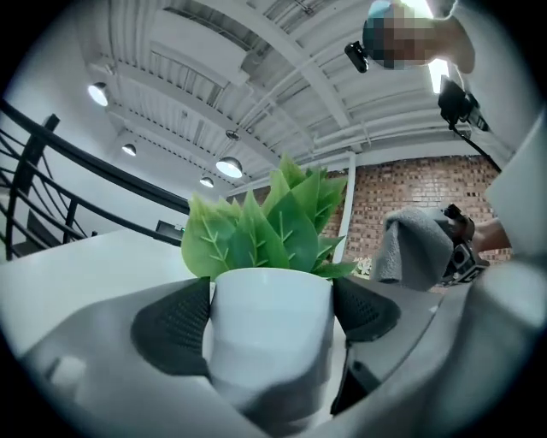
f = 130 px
What is the true 3D distance from the surface at x=232, y=121 to the surface at x=279, y=150, in cm? Say it as you would aloud. -> one hundred twenty-eight centimetres
Which is the more faraway one, the surface at x=232, y=121 or the surface at x=373, y=228? -> the surface at x=232, y=121
Taking the surface at x=273, y=131 as the reference, how far behind it is the surface at x=256, y=146 in depth, in cm? Say it as you would aloud. -> thirty-six centimetres
How far away from the viewer does the surface at x=361, y=187 sit, in cm? Say it as you would aloud. -> one hundred sixty-six centimetres
